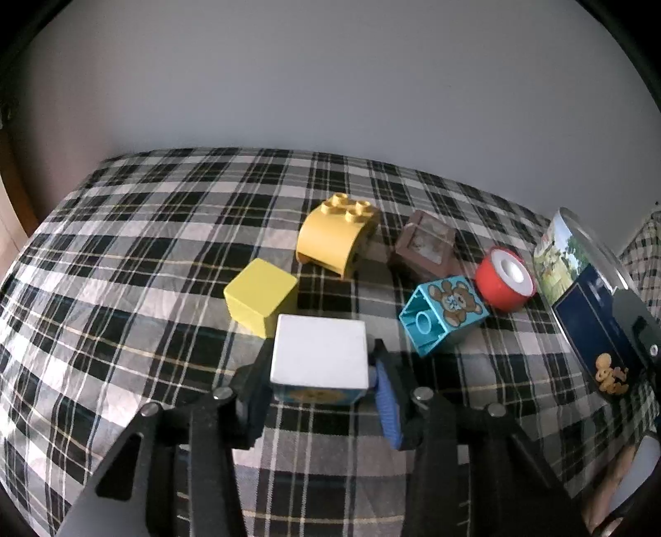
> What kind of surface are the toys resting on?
They are resting on a surface covered with a black and white plaid cloth.
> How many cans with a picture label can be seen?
One can
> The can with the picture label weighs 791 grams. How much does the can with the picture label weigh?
The can with the picture label weighs 791 grams.
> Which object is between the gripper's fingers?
The white-topped block
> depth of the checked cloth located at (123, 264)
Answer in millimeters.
About 150 millimetres
